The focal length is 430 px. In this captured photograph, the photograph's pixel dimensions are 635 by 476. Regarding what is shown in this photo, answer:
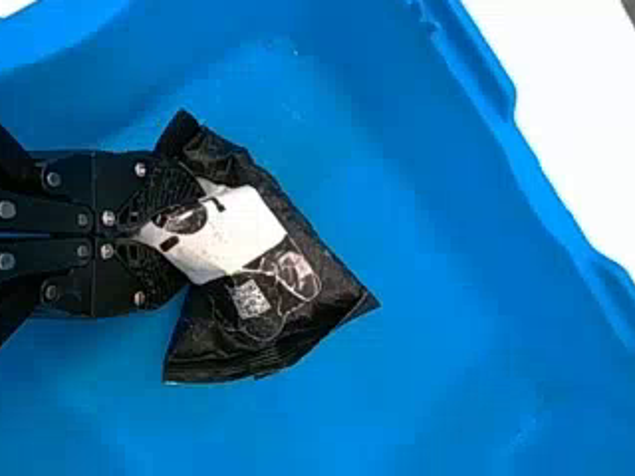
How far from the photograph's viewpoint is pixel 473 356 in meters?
0.262

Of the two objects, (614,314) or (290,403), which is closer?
(614,314)

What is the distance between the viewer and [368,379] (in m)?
0.242

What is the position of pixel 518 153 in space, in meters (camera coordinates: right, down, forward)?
(0.088, -0.037, 0.184)

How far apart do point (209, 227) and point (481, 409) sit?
0.204 metres

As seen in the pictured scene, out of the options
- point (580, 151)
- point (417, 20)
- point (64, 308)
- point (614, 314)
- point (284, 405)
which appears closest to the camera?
point (64, 308)

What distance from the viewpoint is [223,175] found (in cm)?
18.3

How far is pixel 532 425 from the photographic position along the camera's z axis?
0.268m

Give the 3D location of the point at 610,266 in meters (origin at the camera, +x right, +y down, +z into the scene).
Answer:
(0.132, 0.013, 0.189)

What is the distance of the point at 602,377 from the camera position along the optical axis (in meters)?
0.228

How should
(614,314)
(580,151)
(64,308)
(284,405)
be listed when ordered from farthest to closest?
(580,151) > (284,405) > (614,314) > (64,308)

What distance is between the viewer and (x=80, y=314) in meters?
0.145

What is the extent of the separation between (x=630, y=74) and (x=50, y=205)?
0.362 m

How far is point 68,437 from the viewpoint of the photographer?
188mm

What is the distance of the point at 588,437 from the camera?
9.39 inches

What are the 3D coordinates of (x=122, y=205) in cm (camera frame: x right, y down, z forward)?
(-6.9, -1.2, 15.4)

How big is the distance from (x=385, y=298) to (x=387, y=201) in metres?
0.056

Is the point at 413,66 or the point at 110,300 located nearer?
the point at 110,300

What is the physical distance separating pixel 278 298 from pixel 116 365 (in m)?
0.087

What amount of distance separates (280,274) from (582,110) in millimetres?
245

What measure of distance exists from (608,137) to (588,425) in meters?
0.190

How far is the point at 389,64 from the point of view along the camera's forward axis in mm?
198

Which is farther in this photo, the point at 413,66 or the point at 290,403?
the point at 290,403
